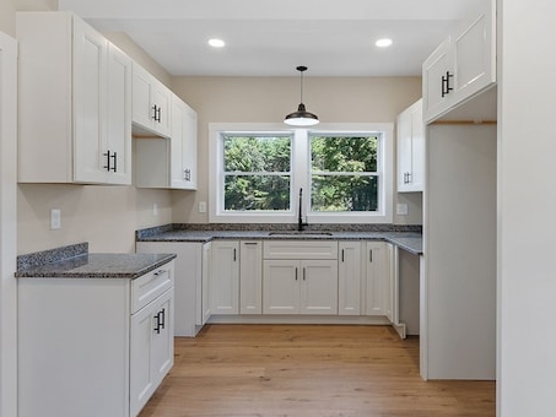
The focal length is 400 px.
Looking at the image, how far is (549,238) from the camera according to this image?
1.63 metres

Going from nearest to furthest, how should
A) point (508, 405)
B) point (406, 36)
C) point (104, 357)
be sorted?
point (508, 405) → point (104, 357) → point (406, 36)

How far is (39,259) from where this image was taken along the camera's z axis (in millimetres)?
2283

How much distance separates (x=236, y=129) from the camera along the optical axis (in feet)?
14.4

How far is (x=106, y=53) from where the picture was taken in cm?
242

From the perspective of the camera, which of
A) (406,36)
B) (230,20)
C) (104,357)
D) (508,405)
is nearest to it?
(508,405)

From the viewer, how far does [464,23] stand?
195cm

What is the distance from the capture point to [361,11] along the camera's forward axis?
7.94 feet

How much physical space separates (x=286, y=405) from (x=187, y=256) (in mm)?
1645

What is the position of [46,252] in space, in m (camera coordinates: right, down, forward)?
(-1.32, 0.25, 2.34)

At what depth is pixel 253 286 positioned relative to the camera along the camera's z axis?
3906mm

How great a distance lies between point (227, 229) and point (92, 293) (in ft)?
7.78

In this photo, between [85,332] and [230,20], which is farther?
[230,20]

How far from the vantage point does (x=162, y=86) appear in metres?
3.39

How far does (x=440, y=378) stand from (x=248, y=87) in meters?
3.35

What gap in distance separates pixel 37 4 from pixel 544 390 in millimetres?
3240

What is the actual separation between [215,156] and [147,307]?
2.39 metres

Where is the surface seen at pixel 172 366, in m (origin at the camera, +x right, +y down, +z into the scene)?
(-0.72, 1.08, 2.80)

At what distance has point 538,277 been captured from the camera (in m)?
1.64

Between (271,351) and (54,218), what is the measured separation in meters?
1.91

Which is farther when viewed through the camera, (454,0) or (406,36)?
(406,36)

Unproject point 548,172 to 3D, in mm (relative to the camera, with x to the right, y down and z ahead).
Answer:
(1154, -155, 1620)
